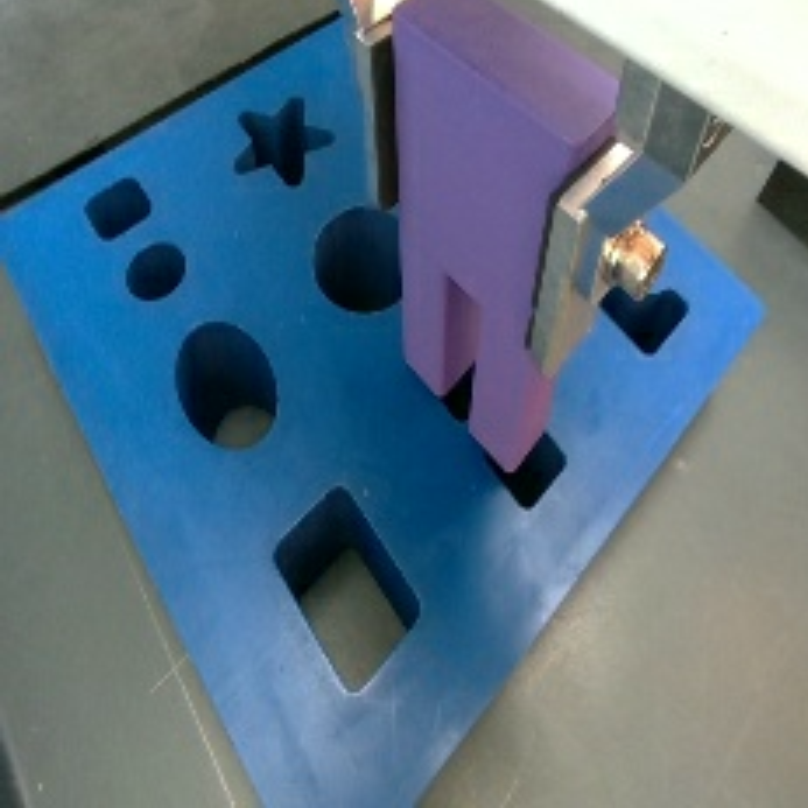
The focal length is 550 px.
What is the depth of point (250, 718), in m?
0.154
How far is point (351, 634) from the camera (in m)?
0.213
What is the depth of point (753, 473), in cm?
25.3
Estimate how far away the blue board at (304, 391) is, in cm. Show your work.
Real size ≈ 23.9 cm
Edge pixels: (36, 200), (571, 583)
Apparent size = √((571 − 36)² + (583 − 200)²) = 658 px
Distance from the camera = focal length × real size ÷ apparent size = 550 × 23.9 ÷ 658 = 20.0 cm
